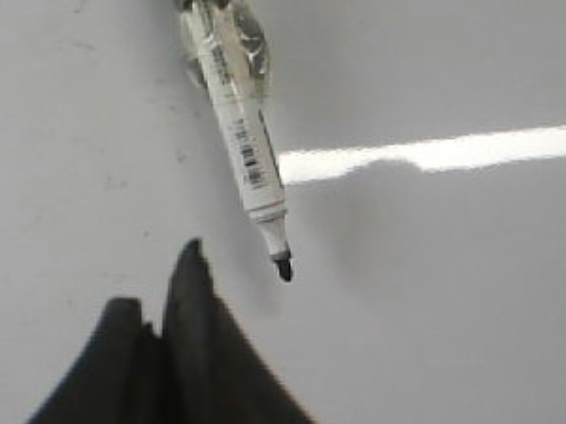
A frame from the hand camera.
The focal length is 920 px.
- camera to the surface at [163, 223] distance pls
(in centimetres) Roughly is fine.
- Maybe 33 cm.
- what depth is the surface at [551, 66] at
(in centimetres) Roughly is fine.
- Looks like 34 cm.
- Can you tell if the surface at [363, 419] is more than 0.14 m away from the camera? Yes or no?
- yes
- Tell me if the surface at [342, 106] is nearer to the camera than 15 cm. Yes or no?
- no
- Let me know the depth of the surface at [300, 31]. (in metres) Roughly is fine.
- Close to 0.33 m.
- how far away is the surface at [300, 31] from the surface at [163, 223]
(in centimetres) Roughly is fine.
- Just about 9 cm.
